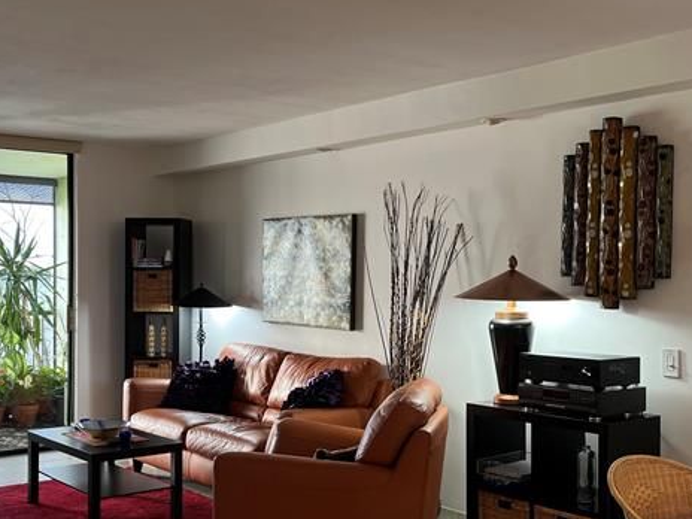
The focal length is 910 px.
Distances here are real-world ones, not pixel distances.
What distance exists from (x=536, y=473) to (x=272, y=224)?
3.06 m

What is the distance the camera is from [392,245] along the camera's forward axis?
562cm

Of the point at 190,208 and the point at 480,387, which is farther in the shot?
the point at 190,208

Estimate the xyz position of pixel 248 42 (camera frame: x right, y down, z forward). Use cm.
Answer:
(-44, -96, 404)

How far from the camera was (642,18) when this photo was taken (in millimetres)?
3694

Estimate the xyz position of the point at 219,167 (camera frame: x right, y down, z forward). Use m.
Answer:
(-0.99, -0.72, 7.07)

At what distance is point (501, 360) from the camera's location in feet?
15.3

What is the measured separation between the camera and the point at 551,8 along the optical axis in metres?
3.53

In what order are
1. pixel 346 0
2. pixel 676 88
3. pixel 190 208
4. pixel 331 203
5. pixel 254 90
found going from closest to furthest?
pixel 346 0 < pixel 676 88 < pixel 254 90 < pixel 331 203 < pixel 190 208

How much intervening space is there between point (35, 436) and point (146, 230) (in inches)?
92.1

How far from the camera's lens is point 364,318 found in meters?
5.92

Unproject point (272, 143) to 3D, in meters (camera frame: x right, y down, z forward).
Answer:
(-0.51, -0.80, 6.30)

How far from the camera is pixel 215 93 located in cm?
514

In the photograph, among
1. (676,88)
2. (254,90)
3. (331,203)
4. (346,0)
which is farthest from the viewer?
(331,203)

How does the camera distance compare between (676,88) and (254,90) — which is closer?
(676,88)

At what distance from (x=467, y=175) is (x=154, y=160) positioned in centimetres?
331

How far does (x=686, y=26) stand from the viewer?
382 cm

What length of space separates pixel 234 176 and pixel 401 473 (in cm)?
387

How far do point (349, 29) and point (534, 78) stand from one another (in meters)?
1.13

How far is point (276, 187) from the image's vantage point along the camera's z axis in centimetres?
670

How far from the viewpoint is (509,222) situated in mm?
4965

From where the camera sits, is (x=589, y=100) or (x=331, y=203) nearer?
(x=589, y=100)

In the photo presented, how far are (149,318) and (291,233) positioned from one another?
1608 mm
